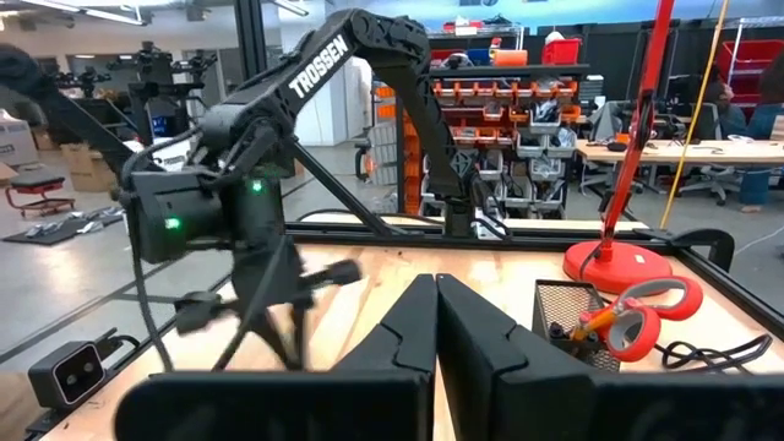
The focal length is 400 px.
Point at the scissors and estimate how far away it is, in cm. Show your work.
Position in the image: (625, 324)
Opposite edges: (604, 340), (701, 287)
Size in the image = sqrt((701 - 604)^2 + (340 - 287)^2) = 111 px
True size: about 6.8 cm
Depth = focal length * true size / size in the image = 400 * 6.8 / 111 = 24.5 cm
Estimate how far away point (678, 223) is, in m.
2.870
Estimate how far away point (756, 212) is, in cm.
306.1
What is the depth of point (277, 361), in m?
0.430
